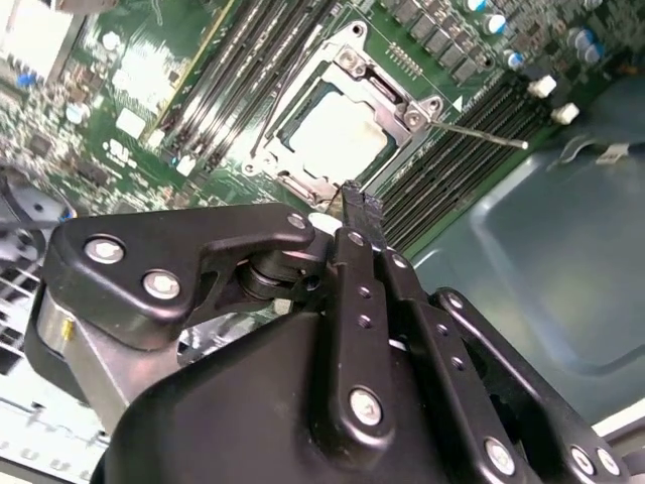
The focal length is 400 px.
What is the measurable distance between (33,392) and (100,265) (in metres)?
0.220

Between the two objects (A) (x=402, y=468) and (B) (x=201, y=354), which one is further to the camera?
(B) (x=201, y=354)

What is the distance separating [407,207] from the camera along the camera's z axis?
0.244m

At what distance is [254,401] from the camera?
6.1cm

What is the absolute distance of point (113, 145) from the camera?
229 mm

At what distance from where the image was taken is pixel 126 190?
0.800 feet

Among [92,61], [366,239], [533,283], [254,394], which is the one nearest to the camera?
[254,394]

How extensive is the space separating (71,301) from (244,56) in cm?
16.9

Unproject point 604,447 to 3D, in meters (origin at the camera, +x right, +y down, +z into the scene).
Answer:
(0.062, 0.045, 0.087)

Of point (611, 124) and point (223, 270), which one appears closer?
point (223, 270)

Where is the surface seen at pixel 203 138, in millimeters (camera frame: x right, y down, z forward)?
(-65, -56, 222)

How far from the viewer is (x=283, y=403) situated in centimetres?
6.4

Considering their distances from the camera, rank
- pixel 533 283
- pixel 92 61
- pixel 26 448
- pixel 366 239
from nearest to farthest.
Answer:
pixel 366 239, pixel 533 283, pixel 92 61, pixel 26 448

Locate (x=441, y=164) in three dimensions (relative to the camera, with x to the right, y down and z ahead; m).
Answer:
(0.070, -0.043, 0.230)

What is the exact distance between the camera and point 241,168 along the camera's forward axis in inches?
9.26

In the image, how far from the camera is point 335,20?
0.636 ft

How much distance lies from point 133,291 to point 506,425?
3.59 inches

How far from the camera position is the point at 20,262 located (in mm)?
272

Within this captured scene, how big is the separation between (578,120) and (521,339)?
12.9 centimetres

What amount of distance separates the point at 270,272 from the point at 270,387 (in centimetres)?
4.6

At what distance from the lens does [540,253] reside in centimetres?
18.9

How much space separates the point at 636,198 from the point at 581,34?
0.086 meters

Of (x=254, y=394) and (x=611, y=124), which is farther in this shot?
(x=611, y=124)
